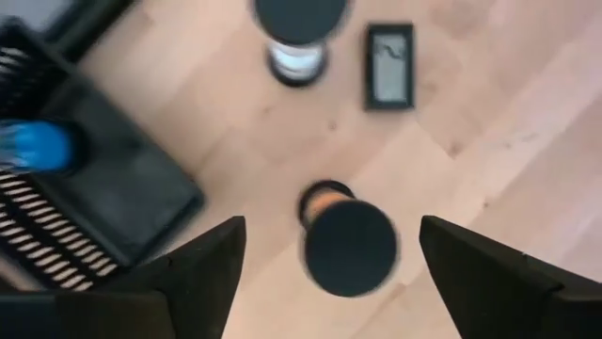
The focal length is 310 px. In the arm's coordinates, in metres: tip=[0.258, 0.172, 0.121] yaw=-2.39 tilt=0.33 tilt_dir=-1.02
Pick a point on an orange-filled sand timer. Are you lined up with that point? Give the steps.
Orange-filled sand timer: at (348, 239)
Where the gripper would land: (321, 214)
Offset right in the image ≈ 0.012 m
Offset up in the image ≈ -0.012 m
Image right, in the arm's axes = (cos(yaw), sin(yaw)) = (cos(-2.39), sin(-2.39)) = (-0.731, -0.683)
Image up, in the arm's axes = (-sin(yaw), cos(yaw)) = (0.683, -0.731)
Move = offset right × image right + offset up × image up = 0.012 × (-0.731, -0.683) + (-0.012) × (0.683, -0.731) = (-0.017, 0.001) m
Target = tip + move = (0.258, 0.172) + (-0.017, 0.001) = (0.241, 0.173) m
Distance to move = √((-0.017)² + 0.001²) = 0.017 m
Lined up (within 0.02 m)? 0.017 < 0.02, so yes
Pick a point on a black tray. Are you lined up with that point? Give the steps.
Black tray: at (112, 203)
Where the gripper would land: (321, 214)
Offset right in the image ≈ -0.148 m
Offset up in the image ≈ -0.006 m, ignoring height (the point only appears above the landing spot because of the viewpoint)
Image right, in the arm's axes = (cos(yaw), sin(yaw)) = (cos(-2.39), sin(-2.39)) = (-0.731, -0.683)
Image up, in the arm's axes = (-sin(yaw), cos(yaw)) = (0.683, -0.731)
Move = offset right × image right + offset up × image up = -0.148 × (-0.731, -0.683) + (-0.006) × (0.683, -0.731) = (0.104, 0.105) m
Target = tip + move = (0.258, 0.172) + (0.104, 0.105) = (0.362, 0.277) m
Distance to move = √(0.104² + 0.105²) = 0.148 m
Lined up (within 0.02 m)? 0.148 ≥ 0.02, so no
